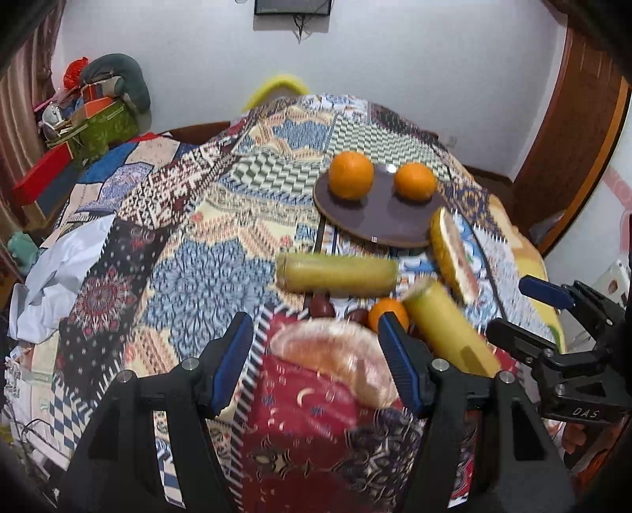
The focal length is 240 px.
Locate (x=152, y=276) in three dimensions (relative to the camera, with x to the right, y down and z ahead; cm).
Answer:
(-15.6, 2.0, 19.3)

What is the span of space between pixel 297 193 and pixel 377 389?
25.6 centimetres

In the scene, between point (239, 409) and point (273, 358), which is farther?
point (273, 358)

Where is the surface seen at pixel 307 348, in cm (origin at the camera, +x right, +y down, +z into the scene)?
(-0.7, 6.9, 17.1)

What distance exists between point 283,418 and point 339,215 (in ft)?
0.737

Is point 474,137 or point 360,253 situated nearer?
point 360,253

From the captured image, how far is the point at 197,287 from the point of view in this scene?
196 millimetres

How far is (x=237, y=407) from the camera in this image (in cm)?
14.0

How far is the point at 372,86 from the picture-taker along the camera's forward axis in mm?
1195

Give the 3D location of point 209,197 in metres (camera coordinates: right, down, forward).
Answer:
(-0.130, -0.069, 0.269)

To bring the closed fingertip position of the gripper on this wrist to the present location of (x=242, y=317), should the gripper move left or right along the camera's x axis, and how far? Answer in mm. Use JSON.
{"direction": "left", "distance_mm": 34}

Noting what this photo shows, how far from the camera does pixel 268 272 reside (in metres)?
0.229

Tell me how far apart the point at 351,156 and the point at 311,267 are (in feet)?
0.537

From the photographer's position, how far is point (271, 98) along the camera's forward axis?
1209 mm

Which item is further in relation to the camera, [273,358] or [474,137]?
[474,137]

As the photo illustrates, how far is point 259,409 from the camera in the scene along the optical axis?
142mm

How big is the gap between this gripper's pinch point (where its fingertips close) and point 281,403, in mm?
76

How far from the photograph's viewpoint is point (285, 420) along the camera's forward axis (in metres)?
0.138

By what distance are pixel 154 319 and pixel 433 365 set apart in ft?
0.662

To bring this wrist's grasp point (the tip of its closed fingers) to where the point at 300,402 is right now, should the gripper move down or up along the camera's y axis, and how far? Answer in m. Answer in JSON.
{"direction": "down", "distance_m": 0.070}

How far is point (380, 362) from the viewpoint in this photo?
15.9cm

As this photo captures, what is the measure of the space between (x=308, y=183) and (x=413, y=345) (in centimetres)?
29.4

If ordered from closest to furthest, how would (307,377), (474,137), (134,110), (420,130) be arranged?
1. (307,377)
2. (420,130)
3. (134,110)
4. (474,137)

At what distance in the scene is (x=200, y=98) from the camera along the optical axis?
113.1 centimetres

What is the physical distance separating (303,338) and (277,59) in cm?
145.8

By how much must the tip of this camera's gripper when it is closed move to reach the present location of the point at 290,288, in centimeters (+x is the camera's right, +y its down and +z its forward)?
(-2.3, -0.5, 8.1)

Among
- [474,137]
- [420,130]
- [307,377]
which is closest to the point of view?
[307,377]
